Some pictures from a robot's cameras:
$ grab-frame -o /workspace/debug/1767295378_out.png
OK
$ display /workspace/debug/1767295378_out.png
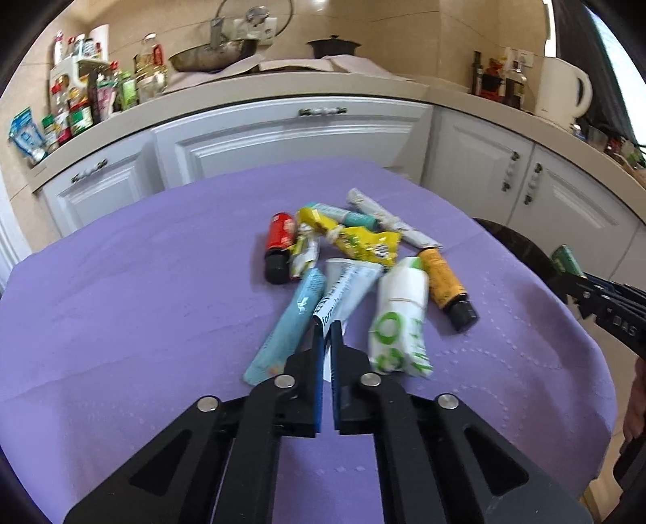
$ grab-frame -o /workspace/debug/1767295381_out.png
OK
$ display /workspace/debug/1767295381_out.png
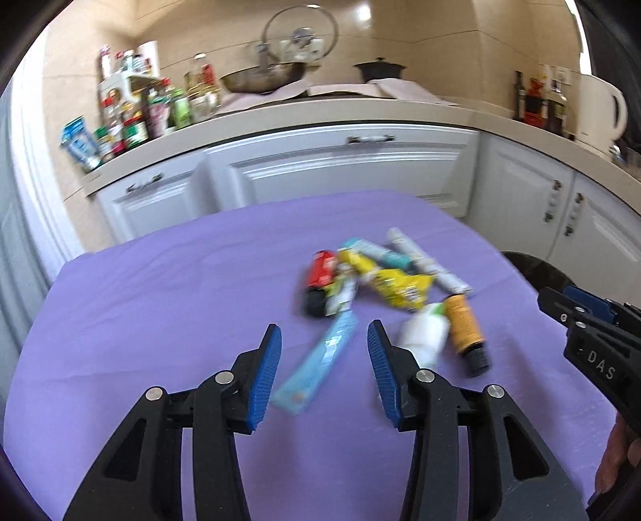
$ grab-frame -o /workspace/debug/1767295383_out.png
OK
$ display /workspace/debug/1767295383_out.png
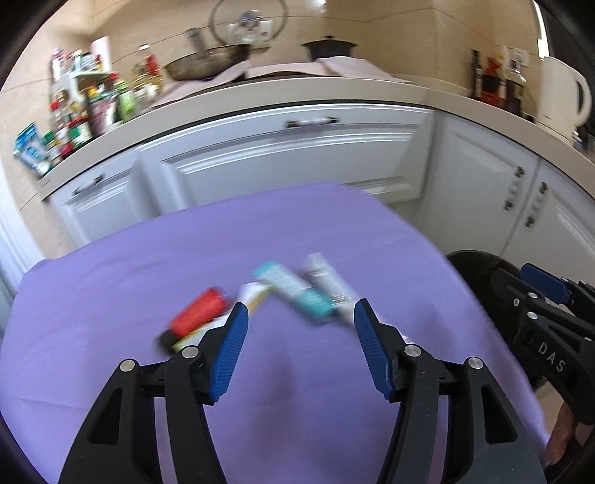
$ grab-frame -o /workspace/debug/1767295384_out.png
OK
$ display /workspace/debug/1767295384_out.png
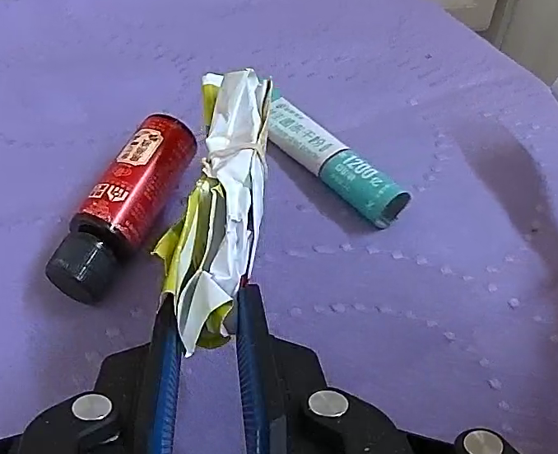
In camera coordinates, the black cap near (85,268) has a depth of 0.143 meters.
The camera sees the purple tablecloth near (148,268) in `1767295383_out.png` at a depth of 0.231 meters.
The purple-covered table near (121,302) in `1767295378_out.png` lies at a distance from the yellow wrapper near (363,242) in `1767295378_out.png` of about 0.224 meters.
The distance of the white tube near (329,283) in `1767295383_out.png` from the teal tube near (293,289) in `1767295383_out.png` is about 0.030 meters.
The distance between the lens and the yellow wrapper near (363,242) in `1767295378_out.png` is 0.200 meters.
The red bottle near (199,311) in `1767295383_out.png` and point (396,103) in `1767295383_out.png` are 0.650 meters apart.
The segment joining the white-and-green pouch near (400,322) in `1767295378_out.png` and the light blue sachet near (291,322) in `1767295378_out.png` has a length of 0.064 meters.
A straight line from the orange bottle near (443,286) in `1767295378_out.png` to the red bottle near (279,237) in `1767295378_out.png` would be 0.132 meters long.
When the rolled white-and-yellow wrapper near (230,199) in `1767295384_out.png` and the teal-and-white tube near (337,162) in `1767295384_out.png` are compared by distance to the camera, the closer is the rolled white-and-yellow wrapper.
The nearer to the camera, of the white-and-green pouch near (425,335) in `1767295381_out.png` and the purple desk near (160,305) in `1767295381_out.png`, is the white-and-green pouch.
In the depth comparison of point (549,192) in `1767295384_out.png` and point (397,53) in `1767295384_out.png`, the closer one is point (549,192) in `1767295384_out.png`.
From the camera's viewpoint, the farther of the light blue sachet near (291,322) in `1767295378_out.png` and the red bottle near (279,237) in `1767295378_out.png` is the red bottle.
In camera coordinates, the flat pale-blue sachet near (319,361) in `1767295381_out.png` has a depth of 0.163 meters.
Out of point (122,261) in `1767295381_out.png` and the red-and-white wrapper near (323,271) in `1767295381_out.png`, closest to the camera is the red-and-white wrapper near (323,271) in `1767295381_out.png`.
